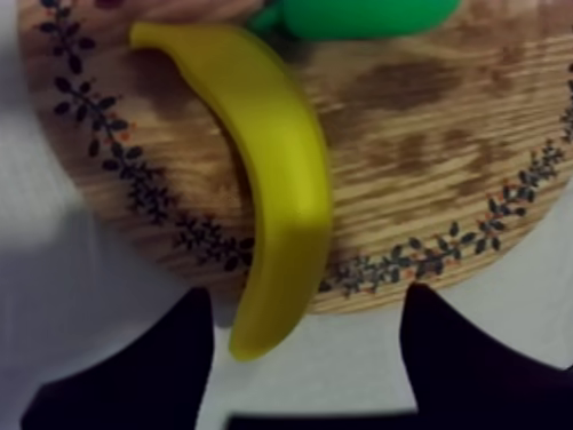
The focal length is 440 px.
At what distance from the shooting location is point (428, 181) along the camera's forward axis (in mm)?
221

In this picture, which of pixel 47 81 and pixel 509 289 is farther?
pixel 509 289

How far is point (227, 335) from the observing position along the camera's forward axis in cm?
23.0

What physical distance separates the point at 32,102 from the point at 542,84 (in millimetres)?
267

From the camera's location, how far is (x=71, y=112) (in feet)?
0.59

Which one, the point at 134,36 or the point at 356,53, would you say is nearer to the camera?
the point at 134,36

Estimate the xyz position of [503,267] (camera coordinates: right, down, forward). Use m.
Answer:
(0.135, 0.032, 0.250)

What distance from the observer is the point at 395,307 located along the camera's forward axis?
243 mm

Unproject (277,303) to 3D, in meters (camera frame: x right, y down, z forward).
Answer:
(-0.004, 0.037, 0.185)

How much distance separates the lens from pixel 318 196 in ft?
0.58

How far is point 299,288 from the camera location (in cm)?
18.3

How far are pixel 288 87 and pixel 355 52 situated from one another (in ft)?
0.18

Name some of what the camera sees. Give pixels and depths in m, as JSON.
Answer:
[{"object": "round wooden board", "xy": [456, 149], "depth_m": 0.221}, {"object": "yellow banana", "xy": [278, 183], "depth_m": 0.173}]

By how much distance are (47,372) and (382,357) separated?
0.20 m

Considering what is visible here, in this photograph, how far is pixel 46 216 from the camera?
199 millimetres

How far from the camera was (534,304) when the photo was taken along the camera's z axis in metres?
0.26

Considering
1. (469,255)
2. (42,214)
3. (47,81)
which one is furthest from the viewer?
(469,255)

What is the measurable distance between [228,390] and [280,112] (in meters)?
0.16
